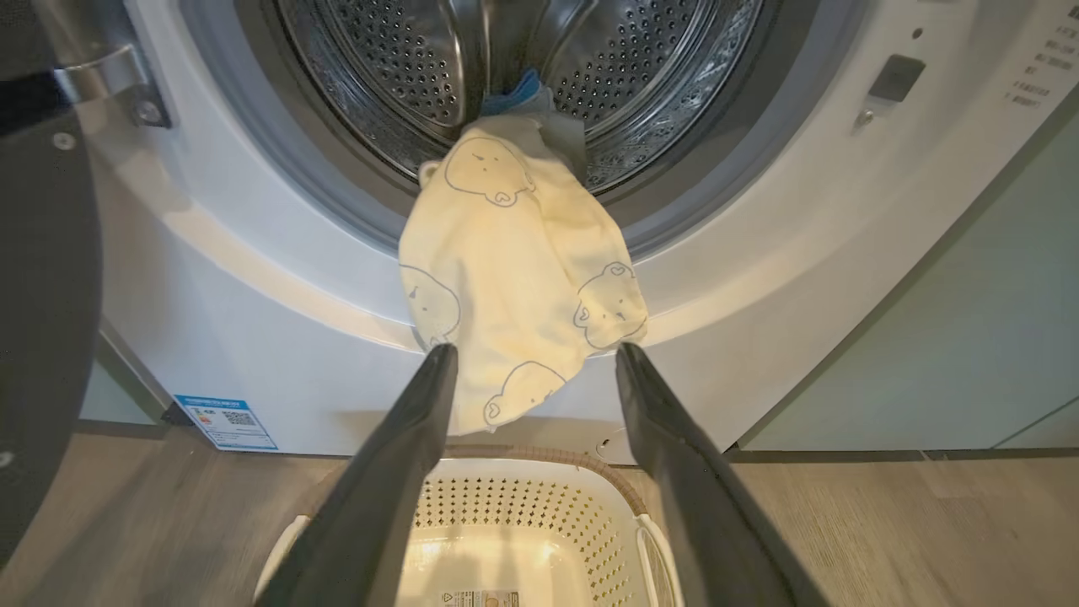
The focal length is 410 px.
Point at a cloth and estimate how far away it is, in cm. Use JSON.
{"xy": [523, 292], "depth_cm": 28.6}
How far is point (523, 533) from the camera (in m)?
0.451
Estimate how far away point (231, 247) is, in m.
0.276
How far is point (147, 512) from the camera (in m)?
0.433
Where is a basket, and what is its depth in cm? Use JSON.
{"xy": [529, 538], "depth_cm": 44.9}
